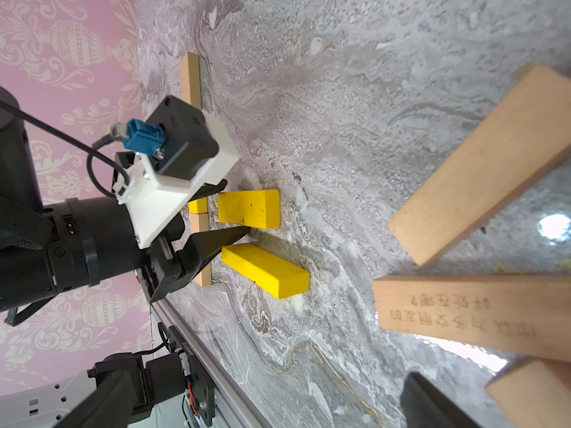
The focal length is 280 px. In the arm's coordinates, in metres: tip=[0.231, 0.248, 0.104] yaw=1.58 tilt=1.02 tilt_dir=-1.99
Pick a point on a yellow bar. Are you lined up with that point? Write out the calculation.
Yellow bar: pixel (278, 277)
Going straight down, the gripper lands at: (398, 330)
Gap right in the picture: about -0.082 m
Gap up in the picture: about 0.010 m
Picture right, in the arm's axes = (cos(yaw), sin(yaw)) = (cos(1.58), sin(1.58)) = (-0.009, 1.000)
Picture up, in the arm's axes = (-sin(yaw), cos(yaw)) = (-1.000, -0.009)
Move = gap right * picture right + gap up * picture up = -0.082 * (-0.009, 1.000) + 0.010 * (-1.000, -0.009) = (-0.009, -0.082) m
Goal = tip + move = (0.231, 0.248) + (-0.009, -0.082) = (0.222, 0.166) m
Length of the move = sqrt((-0.009)^2 + (-0.082)^2) = 0.082 m
Lined up (within 0.02 m)? 0.082 >= 0.02, so no
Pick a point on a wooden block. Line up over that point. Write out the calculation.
Wooden block: pixel (549, 115)
Going straight down, the gripper lands at: (398, 330)
Gap right in the picture: about 0.048 m
Gap up in the picture: about 0.086 m
Picture right, in the arm's axes = (cos(yaw), sin(yaw)) = (cos(1.58), sin(1.58)) = (-0.009, 1.000)
Picture up, in the arm's axes = (-sin(yaw), cos(yaw)) = (-1.000, -0.009)
Move = gap right * picture right + gap up * picture up = 0.048 * (-0.009, 1.000) + 0.086 * (-1.000, -0.009) = (-0.086, 0.047) m
Goal = tip + move = (0.231, 0.248) + (-0.086, 0.047) = (0.145, 0.295) m
Length of the move = sqrt((-0.086)^2 + 0.047^2) = 0.098 m
Lined up before moving (within 0.02 m)? 0.098 >= 0.02, so no
